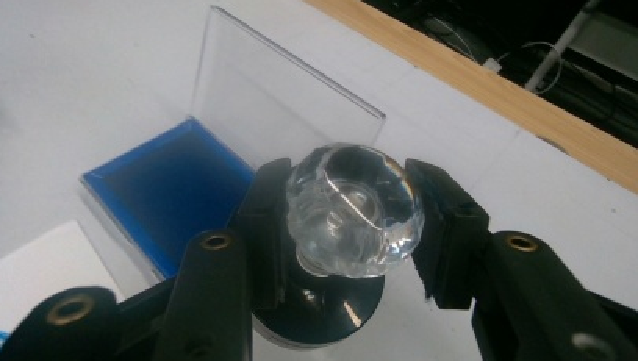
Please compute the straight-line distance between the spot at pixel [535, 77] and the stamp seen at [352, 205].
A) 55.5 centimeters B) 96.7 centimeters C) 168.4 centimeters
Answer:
C)
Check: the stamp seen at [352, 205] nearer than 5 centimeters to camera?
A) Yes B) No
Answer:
B)
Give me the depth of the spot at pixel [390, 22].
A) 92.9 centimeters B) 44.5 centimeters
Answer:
B)
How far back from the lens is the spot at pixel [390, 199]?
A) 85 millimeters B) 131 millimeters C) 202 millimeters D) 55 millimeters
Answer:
A)
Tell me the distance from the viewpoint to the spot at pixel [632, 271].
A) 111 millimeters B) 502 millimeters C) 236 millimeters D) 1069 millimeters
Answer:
C)
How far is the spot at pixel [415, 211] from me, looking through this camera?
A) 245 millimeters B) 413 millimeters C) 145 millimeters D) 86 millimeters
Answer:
D)
